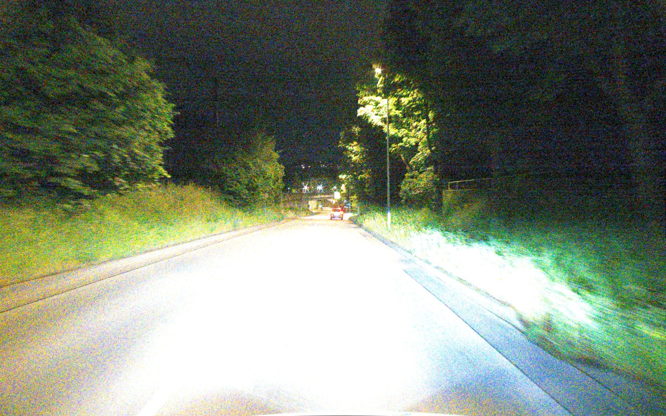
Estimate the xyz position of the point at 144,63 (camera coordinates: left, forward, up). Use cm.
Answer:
(544, 1571, 377)

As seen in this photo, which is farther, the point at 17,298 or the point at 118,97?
the point at 118,97

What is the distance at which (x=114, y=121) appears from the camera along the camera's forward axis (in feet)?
47.2

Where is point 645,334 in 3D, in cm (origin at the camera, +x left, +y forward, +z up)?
(-253, 461, -102)

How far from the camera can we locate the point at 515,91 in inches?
626

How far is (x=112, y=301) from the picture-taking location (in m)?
8.94

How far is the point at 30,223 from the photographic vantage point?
13399mm

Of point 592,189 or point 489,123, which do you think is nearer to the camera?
point 592,189

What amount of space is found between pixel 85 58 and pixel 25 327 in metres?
8.63

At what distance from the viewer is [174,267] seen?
45.5 ft

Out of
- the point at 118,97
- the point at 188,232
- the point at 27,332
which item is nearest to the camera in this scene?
the point at 27,332

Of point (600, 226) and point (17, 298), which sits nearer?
point (17, 298)

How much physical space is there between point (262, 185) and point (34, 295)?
3604 cm

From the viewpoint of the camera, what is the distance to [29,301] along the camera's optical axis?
8784 millimetres

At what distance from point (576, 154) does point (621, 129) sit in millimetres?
2395

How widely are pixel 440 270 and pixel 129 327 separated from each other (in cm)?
727

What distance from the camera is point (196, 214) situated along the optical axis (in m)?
29.3

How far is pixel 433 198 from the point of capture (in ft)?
84.0

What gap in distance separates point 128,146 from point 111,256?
15.6 feet

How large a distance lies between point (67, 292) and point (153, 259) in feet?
18.6

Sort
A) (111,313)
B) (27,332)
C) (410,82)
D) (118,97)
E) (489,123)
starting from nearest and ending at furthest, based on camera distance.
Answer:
(27,332) < (111,313) < (118,97) < (489,123) < (410,82)

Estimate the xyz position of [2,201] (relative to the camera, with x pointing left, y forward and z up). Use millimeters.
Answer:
(8610, 14377, 78)

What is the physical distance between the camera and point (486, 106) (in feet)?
53.4
